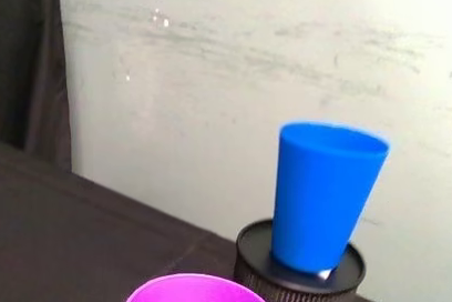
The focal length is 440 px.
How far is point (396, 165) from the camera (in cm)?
60.9
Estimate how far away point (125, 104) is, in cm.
90.0
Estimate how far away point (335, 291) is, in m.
0.255
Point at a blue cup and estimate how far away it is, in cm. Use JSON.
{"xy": [328, 163], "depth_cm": 23.6}
